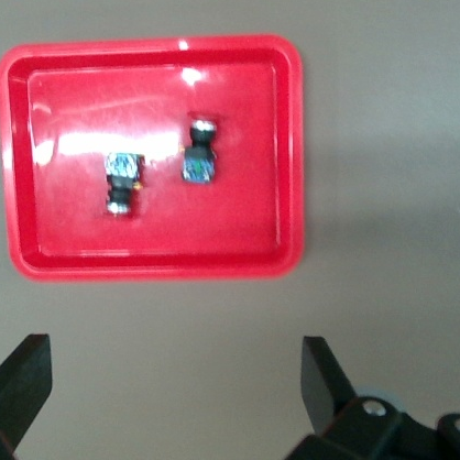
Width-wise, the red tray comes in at 33.3 cm.
